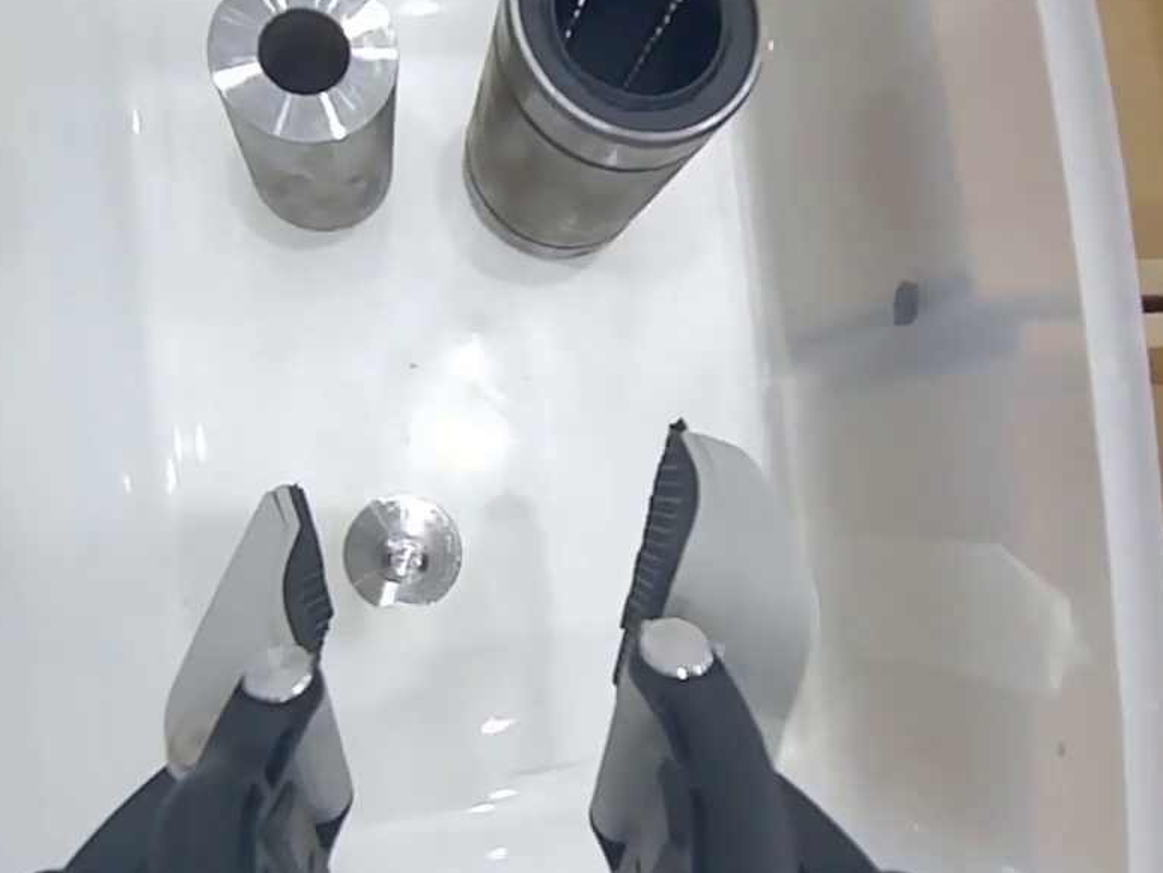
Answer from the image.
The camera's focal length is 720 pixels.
Judging by the image, how wide do you think the small metal disc at (400, 553) is, in cm? Number only.
Answer: 3.1
Quick check: how far is the smaller steel sleeve at (306, 94) from the small metal disc at (400, 553), in cm? Number only.
Answer: 10.8
Would you say the bin at (923, 476) or the small metal disc at (400, 553) is farther from the camera?
Answer: small metal disc
